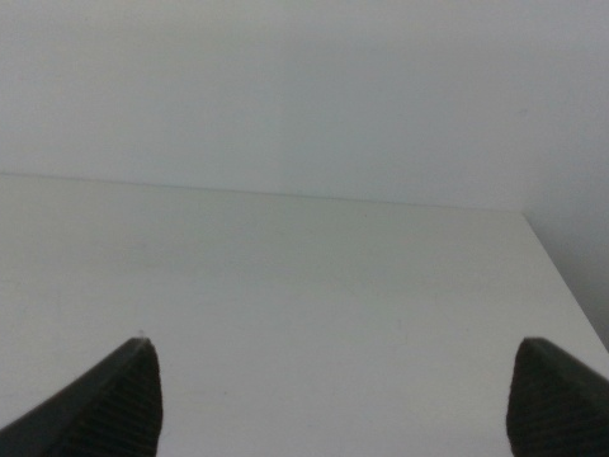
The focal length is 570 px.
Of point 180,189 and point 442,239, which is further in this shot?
point 180,189

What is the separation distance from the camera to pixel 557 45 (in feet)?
1.842

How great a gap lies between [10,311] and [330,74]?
364mm

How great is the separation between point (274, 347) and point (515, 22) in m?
0.387

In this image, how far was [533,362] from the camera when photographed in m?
0.107

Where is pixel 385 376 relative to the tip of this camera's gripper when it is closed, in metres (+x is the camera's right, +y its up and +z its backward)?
(0.049, -0.070, -0.277)

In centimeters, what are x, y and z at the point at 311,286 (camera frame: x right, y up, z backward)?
(0.6, -4.9, -48.8)

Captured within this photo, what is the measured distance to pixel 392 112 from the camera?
603 mm

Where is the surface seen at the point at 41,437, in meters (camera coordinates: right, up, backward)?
(-0.036, -0.028, -0.079)

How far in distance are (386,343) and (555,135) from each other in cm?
32.3

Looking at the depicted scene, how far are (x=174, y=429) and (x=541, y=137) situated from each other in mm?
470

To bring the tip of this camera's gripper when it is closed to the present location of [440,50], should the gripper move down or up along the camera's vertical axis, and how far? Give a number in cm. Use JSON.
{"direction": "up", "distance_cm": 20.7}

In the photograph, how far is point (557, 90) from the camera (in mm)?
581

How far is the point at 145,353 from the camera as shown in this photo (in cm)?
10.8

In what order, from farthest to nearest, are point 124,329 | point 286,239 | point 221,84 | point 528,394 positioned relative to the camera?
1. point 221,84
2. point 286,239
3. point 124,329
4. point 528,394

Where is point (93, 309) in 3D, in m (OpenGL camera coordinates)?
(-0.161, -0.061, -0.440)

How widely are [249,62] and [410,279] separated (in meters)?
0.274

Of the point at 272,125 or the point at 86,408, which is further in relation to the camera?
the point at 272,125

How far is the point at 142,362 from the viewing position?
0.106 meters

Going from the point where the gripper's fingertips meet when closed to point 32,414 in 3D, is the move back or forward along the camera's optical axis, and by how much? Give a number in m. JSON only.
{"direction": "back", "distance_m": 0.032}

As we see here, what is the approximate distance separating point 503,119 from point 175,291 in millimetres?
375

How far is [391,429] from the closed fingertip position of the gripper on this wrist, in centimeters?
25.7

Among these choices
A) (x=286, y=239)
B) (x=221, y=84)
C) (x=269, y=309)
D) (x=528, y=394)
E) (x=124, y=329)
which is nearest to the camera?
(x=528, y=394)

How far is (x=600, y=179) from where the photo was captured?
62.1 cm

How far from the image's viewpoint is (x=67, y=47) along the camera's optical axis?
0.596 metres

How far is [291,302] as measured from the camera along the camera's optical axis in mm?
465
